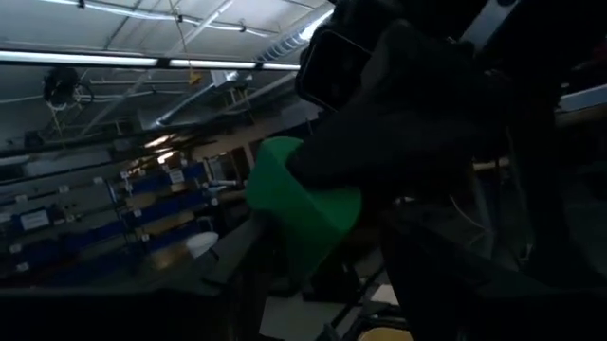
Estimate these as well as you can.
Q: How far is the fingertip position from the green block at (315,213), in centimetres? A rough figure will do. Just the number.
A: 2
